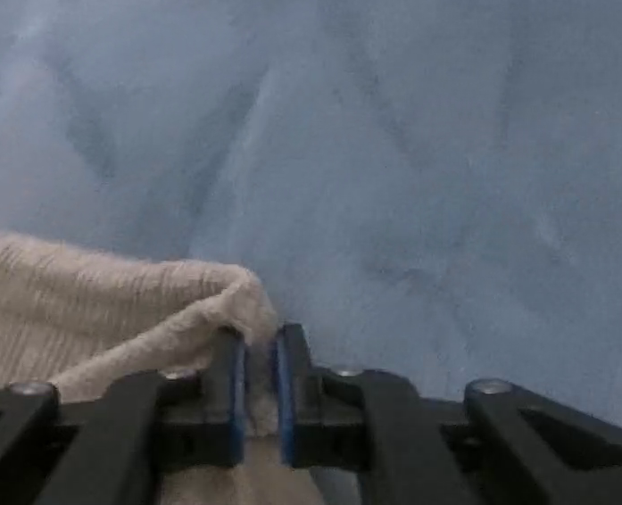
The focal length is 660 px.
Please tell me whether the point at x=441, y=476 or the point at x=205, y=431 is farther from the camera.
The point at x=205, y=431.
Compute the depth of the point at x=409, y=486 in camera coordinates.
Approx. 0.069 meters.
From where this photo was taken, how far away is the point at x=471, y=435?
Approx. 0.088 meters.
Is the point at x=22, y=452 less than 0.14 meters from the camera? Answer yes or no.
Yes.
